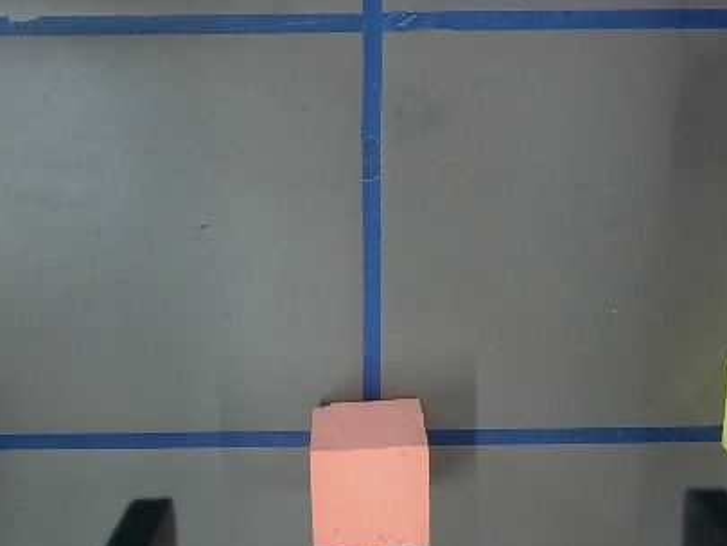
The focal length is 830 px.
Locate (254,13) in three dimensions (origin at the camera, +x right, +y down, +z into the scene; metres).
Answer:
(-0.057, -0.136, 0.429)

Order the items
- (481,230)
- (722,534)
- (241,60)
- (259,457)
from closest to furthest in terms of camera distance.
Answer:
(722,534), (241,60), (481,230), (259,457)

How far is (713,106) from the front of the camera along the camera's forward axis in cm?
44.5

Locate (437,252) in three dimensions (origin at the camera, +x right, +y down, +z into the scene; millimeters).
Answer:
(41, -12, 468)

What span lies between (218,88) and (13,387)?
21.2cm

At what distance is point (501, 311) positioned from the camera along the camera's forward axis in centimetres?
47.8

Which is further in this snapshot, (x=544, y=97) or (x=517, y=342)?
(x=517, y=342)

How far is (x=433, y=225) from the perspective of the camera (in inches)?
18.23

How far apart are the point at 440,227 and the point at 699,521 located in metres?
0.329

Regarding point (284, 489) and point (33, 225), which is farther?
point (284, 489)

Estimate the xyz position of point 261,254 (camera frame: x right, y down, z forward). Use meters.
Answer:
(-0.057, -0.011, 0.467)

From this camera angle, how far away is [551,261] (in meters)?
0.470

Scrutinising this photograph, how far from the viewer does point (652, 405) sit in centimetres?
49.6

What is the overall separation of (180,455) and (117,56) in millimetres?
233

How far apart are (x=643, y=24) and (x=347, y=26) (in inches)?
6.15

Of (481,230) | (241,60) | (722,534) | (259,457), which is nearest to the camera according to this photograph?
(722,534)

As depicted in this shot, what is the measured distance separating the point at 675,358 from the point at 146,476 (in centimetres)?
31.8

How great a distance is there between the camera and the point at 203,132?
1.466 feet

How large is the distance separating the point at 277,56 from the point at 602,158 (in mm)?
184

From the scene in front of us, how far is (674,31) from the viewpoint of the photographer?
1.422 ft

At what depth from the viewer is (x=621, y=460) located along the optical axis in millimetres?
506

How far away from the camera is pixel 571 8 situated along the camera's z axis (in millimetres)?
429

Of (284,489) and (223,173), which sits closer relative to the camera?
(223,173)
